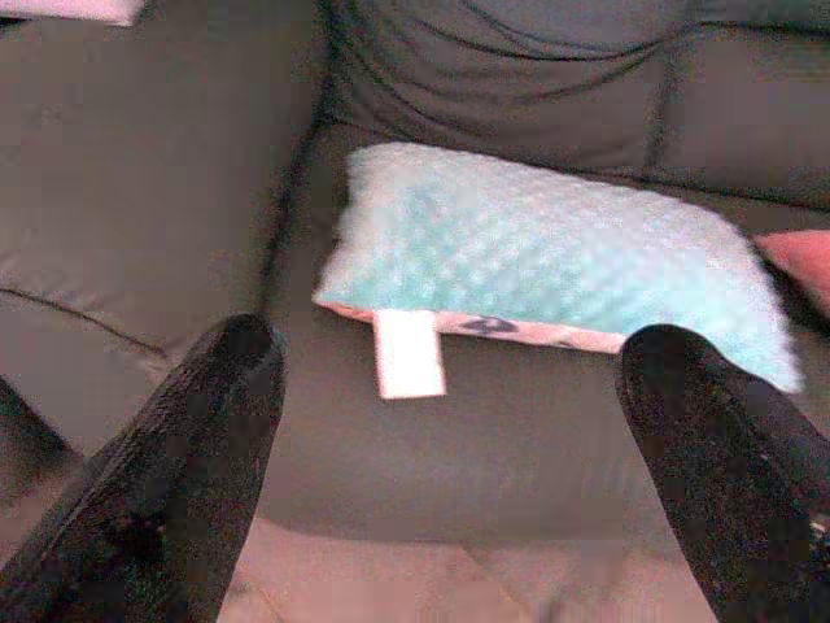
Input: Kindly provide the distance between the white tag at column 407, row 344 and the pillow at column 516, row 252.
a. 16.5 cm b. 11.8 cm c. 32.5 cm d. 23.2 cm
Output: b
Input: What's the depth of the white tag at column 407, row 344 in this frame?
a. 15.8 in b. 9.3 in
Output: a
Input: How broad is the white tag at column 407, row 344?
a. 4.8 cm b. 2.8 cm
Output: a
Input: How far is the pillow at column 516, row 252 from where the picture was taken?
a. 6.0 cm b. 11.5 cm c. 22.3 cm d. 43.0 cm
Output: d
